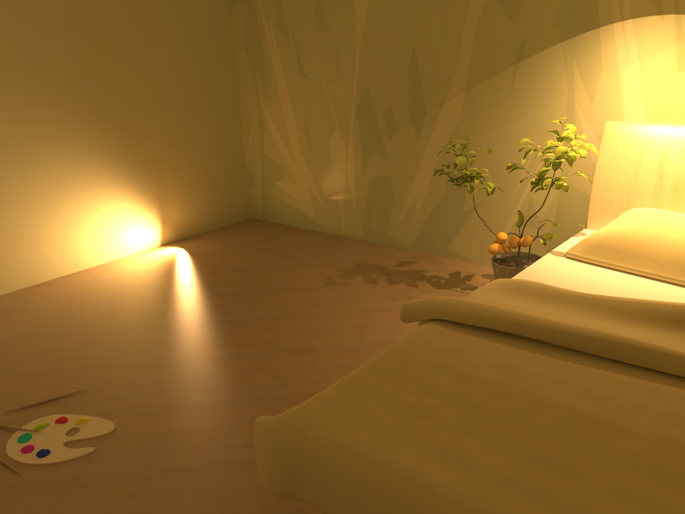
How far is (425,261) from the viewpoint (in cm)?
377

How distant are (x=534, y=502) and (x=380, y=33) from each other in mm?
3134

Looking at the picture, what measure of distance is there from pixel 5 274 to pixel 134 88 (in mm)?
1461

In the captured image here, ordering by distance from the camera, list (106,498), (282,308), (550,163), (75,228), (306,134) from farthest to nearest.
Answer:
(306,134) → (75,228) → (282,308) → (550,163) → (106,498)

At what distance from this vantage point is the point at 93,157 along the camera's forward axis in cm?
388

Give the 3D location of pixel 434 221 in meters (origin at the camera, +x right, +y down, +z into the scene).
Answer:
(0.59, -0.23, 3.81)

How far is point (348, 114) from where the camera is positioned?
4.02 meters

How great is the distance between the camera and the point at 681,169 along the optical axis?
267cm

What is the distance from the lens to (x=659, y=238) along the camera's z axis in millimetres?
2339

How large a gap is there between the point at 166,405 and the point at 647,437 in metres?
1.72

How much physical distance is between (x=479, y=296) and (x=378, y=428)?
2.85 ft

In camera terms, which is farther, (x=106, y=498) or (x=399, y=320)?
(x=399, y=320)

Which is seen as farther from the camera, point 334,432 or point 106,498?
point 106,498

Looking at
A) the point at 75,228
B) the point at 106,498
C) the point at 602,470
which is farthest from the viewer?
the point at 75,228

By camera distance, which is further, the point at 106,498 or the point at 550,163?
the point at 550,163

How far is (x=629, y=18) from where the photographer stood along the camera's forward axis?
2.77 meters

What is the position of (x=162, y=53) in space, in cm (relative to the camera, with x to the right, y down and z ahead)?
(-125, -141, 413)

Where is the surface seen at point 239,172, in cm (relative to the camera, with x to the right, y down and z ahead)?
(-84, -69, 482)

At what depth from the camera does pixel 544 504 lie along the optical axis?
1160mm

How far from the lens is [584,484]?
1.21m

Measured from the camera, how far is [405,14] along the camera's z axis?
352 centimetres

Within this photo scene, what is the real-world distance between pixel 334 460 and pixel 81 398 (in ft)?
4.95

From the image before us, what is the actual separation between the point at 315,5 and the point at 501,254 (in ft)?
6.97
